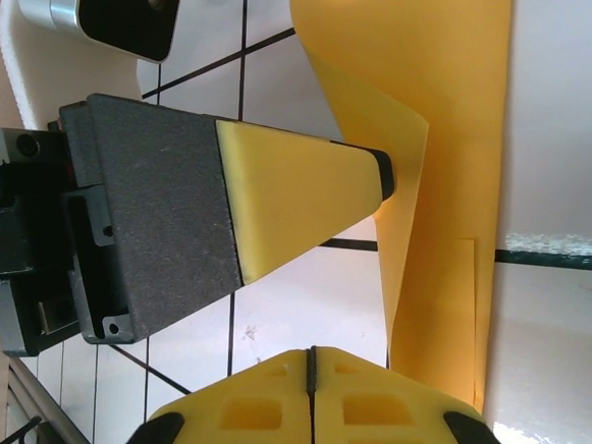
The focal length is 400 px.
whats closer to the camera pixel <56, 160> or the paper near <440, 126>
pixel <56, 160>
Is pixel <116, 52> farther from the camera than pixel <30, 355>, or is it the other way around?
pixel <116, 52>
please estimate depth for pixel <467, 23>
In inches, please. Digits only.
5.2
distance camera pixel <51, 328>
In inches, please. Digits only.
4.3
From this vantage point, how far off is pixel <489, 170>? In inches, please. Digits only.
5.0
